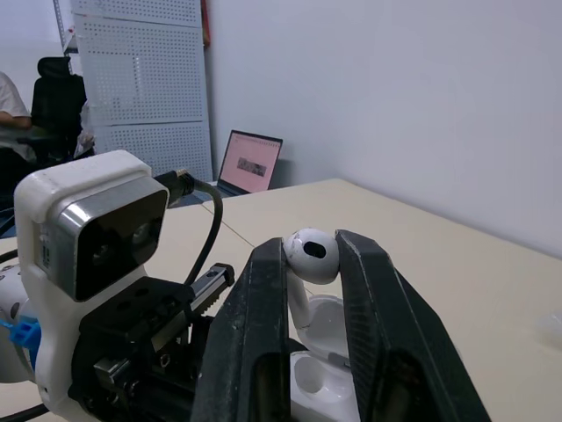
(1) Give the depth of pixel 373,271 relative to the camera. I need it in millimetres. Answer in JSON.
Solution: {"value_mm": 74}
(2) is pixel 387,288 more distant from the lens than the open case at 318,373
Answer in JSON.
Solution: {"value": false}
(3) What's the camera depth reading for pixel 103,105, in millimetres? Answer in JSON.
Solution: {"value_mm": 1267}
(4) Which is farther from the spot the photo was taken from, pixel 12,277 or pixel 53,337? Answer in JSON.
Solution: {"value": "pixel 12,277"}
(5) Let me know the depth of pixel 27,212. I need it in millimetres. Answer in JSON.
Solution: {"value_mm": 109}
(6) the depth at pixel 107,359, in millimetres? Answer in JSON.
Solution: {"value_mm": 128}
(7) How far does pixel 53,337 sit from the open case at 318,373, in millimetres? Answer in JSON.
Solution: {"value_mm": 101}
